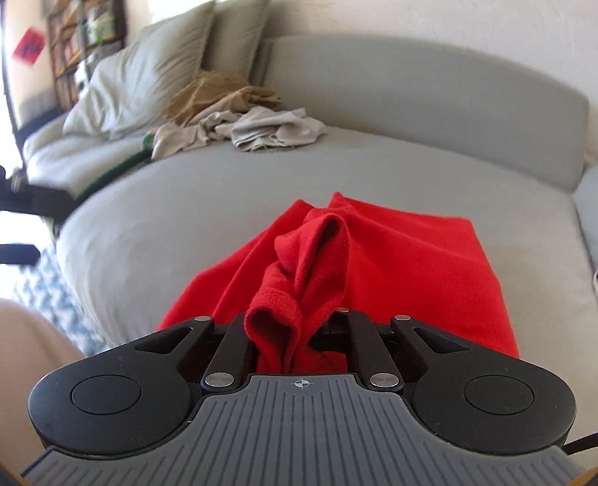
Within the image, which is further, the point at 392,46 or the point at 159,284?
the point at 392,46

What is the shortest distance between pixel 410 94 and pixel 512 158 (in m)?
0.27

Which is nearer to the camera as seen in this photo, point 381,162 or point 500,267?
point 500,267

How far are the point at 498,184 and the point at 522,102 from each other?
23.2 cm

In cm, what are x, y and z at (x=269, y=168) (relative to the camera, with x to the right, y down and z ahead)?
(-5.7, -10.7, 43.1)

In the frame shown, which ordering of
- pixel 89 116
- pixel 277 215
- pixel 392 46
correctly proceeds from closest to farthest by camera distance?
pixel 277 215
pixel 392 46
pixel 89 116

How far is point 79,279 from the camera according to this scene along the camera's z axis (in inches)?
9.86

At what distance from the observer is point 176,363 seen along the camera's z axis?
0.197 ft

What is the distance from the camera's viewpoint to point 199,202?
34.1 centimetres

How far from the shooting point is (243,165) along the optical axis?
445 mm

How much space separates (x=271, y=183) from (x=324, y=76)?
427 mm

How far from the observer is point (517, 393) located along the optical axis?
1.68 inches

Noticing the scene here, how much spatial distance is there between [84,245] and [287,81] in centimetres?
64.8

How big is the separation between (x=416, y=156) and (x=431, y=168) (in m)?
0.05

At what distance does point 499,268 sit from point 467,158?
326 mm

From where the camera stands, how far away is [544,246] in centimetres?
27.6

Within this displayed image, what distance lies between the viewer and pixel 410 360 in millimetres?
70

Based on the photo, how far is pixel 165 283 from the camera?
22.3 centimetres

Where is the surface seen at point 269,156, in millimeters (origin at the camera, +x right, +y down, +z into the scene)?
(-63, -139, 471)

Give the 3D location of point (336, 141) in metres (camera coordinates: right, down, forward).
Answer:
(0.062, -0.188, 0.527)

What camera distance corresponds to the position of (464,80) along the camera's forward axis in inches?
18.39

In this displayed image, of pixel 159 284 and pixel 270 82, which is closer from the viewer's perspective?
pixel 159 284

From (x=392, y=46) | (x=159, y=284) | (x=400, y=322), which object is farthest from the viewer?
(x=392, y=46)
